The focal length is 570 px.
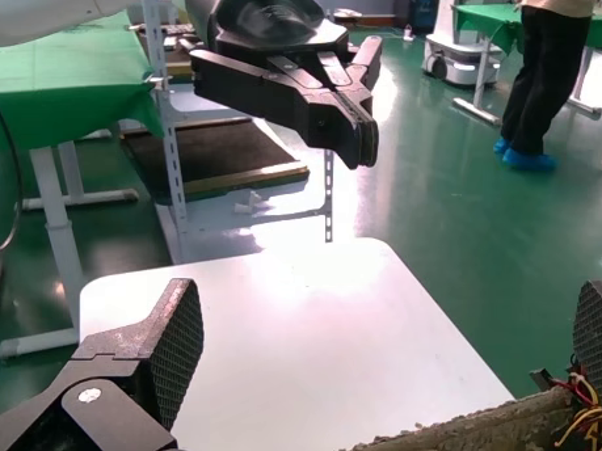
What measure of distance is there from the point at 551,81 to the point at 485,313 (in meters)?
1.597

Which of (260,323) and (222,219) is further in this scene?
(222,219)

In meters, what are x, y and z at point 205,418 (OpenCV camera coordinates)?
(-0.128, 0.263, 0.774)

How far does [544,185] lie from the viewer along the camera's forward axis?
10.355ft

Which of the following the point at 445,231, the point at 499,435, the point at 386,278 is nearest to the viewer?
the point at 499,435

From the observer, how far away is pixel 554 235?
2.675 metres

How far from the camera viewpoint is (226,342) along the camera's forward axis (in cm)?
91.2

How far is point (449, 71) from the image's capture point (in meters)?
4.760

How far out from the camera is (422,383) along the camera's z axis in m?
0.815

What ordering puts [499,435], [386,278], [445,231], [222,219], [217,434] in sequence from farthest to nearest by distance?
[445,231] → [222,219] → [386,278] → [217,434] → [499,435]

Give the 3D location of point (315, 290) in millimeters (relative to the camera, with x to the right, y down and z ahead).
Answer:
(28, 118, 1029)

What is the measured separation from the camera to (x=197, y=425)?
765 millimetres

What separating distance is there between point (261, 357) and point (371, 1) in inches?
267.20

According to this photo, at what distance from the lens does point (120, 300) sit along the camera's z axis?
1009 millimetres

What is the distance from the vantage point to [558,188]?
3.139m

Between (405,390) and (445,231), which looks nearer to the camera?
(405,390)

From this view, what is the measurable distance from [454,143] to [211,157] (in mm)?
2081

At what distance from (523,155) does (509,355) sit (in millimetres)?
1735

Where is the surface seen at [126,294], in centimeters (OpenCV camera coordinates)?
(-30.4, 12.3, 102.9)

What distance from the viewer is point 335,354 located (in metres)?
0.876

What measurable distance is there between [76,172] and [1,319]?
81.7cm

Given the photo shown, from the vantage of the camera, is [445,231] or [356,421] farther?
[445,231]

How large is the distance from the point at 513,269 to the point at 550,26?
1402mm
